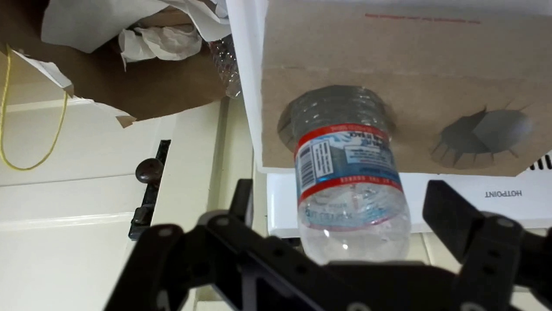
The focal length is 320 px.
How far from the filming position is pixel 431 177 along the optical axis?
42.3cm

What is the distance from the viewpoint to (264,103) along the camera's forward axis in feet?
0.667

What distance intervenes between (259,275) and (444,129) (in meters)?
0.187

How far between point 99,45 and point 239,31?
1.131 ft

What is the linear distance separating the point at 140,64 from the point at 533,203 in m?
0.611

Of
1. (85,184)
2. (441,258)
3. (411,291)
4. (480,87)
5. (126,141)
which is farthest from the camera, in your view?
(126,141)

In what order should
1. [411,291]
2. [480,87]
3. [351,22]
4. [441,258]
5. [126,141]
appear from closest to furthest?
[411,291]
[351,22]
[480,87]
[441,258]
[126,141]

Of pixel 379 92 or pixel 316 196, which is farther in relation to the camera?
pixel 379 92

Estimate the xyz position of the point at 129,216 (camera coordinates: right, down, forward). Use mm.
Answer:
(-300, 125, 654)

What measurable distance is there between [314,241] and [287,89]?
0.090m

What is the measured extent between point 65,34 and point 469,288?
529 mm

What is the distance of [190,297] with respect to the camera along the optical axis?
16.57 inches

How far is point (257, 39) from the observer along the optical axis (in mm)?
253

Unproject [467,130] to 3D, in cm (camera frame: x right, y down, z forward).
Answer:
(13.4, -1.8, 22.2)

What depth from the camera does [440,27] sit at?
166 mm

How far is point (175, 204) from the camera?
1.669ft

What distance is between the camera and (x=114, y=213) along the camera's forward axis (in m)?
0.664

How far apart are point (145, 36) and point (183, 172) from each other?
218 millimetres

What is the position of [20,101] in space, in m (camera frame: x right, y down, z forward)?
(-0.738, -0.155, 0.929)

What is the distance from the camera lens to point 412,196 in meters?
0.420

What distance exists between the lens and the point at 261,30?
0.246 m

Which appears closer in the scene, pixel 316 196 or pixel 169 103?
pixel 316 196

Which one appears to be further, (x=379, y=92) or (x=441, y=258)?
(x=441, y=258)
